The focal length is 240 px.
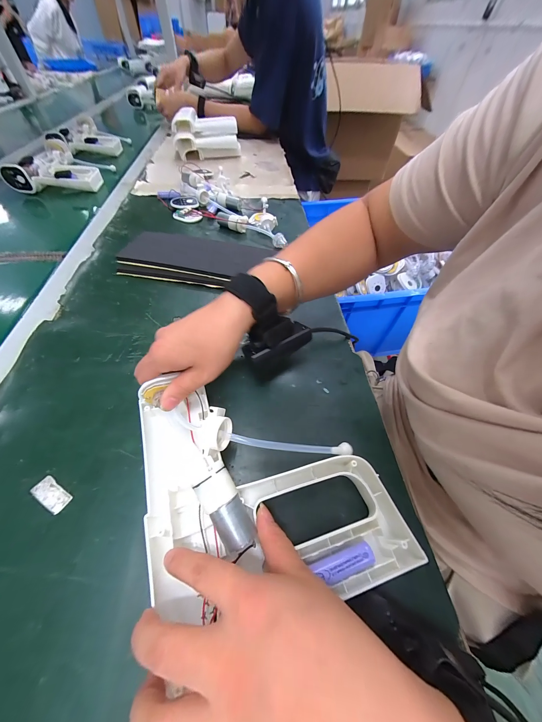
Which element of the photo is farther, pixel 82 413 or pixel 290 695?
pixel 82 413

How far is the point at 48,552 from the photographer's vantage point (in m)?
0.187

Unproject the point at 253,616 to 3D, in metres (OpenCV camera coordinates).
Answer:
(-0.008, 0.124, 0.116)

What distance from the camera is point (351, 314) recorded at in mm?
494

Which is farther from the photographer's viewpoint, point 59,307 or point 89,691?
point 59,307

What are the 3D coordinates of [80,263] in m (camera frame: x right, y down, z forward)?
(-0.306, -0.157, 0.387)

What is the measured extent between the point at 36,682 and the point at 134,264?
43.8 cm

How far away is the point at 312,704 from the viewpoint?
98 millimetres

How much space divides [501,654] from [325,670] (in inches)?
13.27

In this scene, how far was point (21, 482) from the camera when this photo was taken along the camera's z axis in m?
0.213

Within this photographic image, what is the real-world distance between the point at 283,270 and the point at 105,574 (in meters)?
0.287

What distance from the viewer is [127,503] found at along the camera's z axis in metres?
0.208

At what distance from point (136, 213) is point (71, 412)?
1.458ft

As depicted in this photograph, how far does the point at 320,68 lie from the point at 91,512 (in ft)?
4.136

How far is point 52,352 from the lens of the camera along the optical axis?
0.284 metres

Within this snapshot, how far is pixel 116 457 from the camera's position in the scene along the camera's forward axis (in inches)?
9.06

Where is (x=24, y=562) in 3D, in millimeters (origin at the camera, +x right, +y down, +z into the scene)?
(-188, 154, 184)

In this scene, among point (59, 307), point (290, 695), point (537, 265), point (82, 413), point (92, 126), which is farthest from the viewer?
point (92, 126)

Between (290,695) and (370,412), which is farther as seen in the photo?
(370,412)

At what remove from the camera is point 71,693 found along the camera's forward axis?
151 mm

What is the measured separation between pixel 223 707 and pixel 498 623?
34.3 cm

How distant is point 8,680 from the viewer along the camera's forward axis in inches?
5.97

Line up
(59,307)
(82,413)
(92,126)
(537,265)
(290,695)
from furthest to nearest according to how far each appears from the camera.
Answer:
1. (92,126)
2. (59,307)
3. (82,413)
4. (537,265)
5. (290,695)
